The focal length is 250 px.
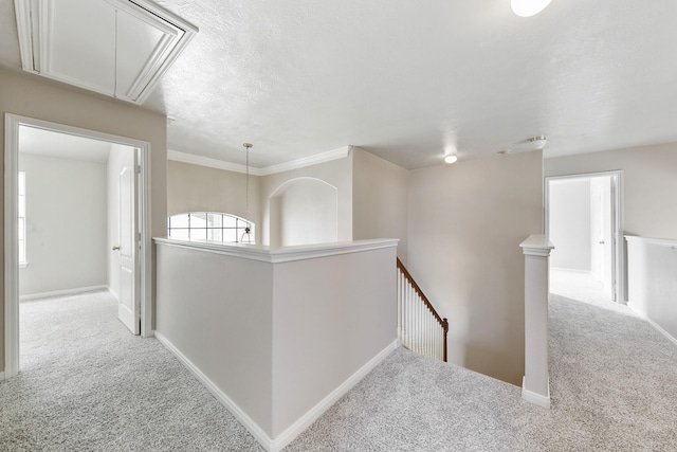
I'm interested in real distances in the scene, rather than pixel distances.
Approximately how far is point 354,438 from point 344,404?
280 millimetres

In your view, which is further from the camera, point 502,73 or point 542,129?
point 542,129

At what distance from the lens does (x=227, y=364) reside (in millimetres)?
1649

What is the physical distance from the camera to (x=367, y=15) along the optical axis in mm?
1392

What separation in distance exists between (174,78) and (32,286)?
182 inches

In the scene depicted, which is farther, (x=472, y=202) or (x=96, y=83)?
(x=472, y=202)

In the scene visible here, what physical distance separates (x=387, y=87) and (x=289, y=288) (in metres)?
1.83

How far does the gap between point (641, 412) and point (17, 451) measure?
367cm

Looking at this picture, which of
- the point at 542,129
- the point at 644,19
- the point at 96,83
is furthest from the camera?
the point at 542,129

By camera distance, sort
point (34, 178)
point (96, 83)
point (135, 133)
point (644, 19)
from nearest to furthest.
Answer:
point (644, 19), point (96, 83), point (135, 133), point (34, 178)

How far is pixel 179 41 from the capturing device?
61.9 inches

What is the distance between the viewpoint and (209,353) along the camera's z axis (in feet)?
5.93

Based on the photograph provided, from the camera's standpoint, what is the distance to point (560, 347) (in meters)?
2.51

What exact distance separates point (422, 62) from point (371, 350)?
2.30 meters

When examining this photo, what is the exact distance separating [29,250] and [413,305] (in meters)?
6.03

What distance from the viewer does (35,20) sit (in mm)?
1428

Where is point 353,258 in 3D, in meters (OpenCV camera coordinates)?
(0.12, 0.25, 1.93)

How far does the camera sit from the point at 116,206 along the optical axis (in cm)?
386

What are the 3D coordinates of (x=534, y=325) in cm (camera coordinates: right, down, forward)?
(133, 67, 168)

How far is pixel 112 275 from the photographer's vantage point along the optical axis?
4.29m

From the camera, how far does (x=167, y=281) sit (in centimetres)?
236

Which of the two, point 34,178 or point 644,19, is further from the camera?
point 34,178

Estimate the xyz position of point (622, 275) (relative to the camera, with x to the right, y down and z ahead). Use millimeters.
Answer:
(4335, 759, 3793)
